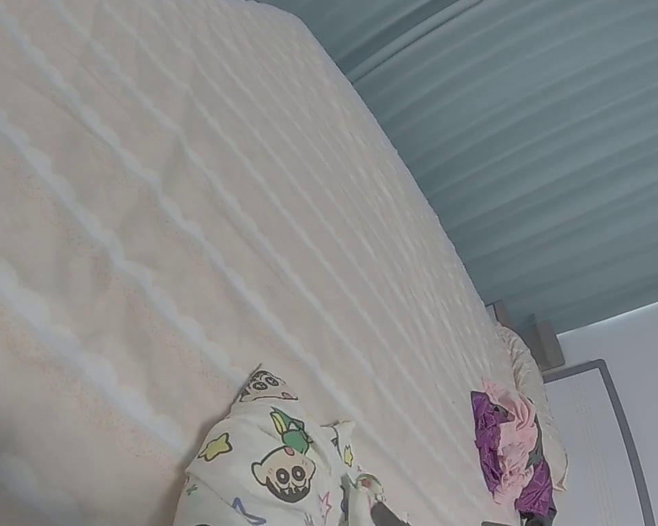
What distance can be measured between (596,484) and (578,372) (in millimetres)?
626

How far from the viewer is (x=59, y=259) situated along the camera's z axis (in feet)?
0.641

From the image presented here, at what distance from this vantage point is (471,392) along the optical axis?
797mm

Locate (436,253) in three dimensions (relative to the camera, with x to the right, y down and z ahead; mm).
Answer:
(330, -36, 1087)

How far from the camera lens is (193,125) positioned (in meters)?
0.382

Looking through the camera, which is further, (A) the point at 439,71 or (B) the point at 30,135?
(A) the point at 439,71

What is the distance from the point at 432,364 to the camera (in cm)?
64.1

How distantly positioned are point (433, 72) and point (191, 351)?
1.532 m

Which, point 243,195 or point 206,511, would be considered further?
point 243,195

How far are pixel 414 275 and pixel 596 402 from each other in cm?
138.7

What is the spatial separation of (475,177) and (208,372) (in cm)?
161.0

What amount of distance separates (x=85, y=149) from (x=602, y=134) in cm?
180.5

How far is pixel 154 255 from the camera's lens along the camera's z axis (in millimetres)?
260

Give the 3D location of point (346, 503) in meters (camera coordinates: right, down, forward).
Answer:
(0.016, 0.189, 0.239)

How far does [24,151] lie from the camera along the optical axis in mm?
207

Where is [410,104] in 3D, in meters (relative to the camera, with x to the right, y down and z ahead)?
(0.340, -0.683, 1.492)

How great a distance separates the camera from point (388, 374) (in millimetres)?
480

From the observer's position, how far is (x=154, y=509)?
0.158 metres

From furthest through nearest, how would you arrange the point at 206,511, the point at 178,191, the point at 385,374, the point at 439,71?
the point at 439,71
the point at 385,374
the point at 178,191
the point at 206,511

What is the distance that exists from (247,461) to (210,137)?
0.350 m

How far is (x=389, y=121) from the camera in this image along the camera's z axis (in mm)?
1547

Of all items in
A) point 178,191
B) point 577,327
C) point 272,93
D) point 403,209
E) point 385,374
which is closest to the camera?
point 178,191

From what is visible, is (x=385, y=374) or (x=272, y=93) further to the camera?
(x=272, y=93)
